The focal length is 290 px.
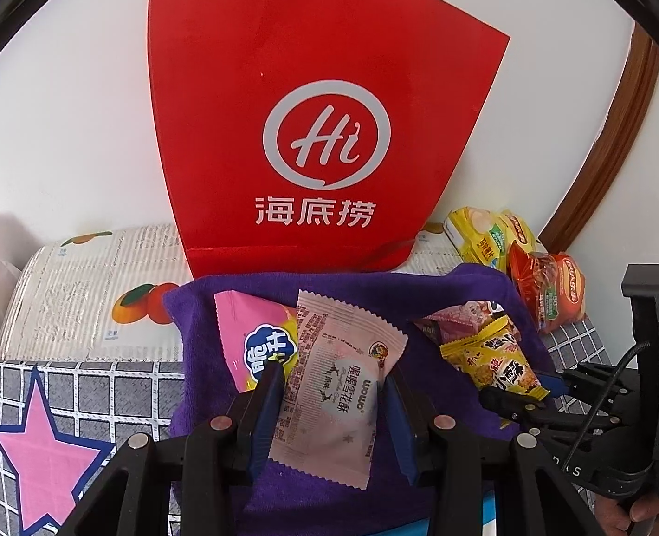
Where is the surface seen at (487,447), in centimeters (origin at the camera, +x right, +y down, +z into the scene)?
(4.8, 5.2, 6.3)

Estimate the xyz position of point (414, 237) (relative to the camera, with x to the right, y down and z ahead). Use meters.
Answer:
(0.084, -0.031, 0.274)

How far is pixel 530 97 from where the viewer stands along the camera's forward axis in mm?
275

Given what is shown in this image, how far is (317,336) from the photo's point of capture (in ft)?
0.367

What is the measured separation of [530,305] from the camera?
27.8 cm

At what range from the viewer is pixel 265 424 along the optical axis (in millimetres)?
79

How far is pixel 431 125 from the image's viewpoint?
0.175 m

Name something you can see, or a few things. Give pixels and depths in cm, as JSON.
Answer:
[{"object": "pink packet", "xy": [336, 387], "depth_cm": 10.2}]

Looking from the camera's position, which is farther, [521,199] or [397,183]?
[521,199]

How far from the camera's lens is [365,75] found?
5.57 inches

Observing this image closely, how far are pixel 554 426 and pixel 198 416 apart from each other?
0.734 ft

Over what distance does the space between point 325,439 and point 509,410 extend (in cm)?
13.1

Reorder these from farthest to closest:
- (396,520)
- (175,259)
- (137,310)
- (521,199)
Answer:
1. (521,199)
2. (175,259)
3. (137,310)
4. (396,520)

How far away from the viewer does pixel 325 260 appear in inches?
10.48

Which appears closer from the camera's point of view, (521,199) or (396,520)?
(396,520)

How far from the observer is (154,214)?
0.301m

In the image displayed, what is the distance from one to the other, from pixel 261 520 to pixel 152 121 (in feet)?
1.174

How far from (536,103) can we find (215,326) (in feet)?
1.611
